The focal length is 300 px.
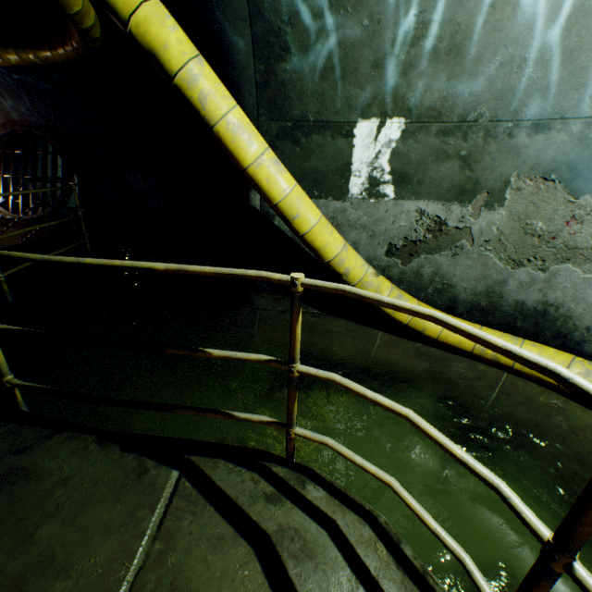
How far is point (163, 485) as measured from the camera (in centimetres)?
172

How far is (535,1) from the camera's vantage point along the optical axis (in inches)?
100

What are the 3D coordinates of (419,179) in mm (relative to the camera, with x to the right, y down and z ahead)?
(1618, -1521, 3879)

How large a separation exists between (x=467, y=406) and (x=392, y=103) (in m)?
3.74

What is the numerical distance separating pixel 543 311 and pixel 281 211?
11.1ft

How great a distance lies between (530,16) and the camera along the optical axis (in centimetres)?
263

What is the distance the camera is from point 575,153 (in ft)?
9.89

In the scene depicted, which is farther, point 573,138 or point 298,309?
point 573,138

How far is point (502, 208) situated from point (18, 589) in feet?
16.2

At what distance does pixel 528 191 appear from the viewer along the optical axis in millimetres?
3371

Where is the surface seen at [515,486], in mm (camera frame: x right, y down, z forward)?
(2077, 1797, 2799)

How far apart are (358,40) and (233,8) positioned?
134 centimetres

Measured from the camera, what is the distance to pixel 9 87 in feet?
25.1

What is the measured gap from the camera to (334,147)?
397 centimetres

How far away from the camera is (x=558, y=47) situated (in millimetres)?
2697

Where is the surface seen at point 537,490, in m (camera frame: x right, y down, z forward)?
(2.17, 1.75, 2.66)

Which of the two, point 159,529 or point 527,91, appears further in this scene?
point 527,91

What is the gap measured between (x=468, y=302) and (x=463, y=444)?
6.26 feet

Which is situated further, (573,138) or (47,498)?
(573,138)

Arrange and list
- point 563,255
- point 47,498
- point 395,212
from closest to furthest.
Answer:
point 47,498
point 563,255
point 395,212

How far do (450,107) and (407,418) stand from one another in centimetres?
364

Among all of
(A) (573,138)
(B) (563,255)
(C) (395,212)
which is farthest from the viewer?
(C) (395,212)

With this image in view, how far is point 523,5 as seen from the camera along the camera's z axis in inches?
102
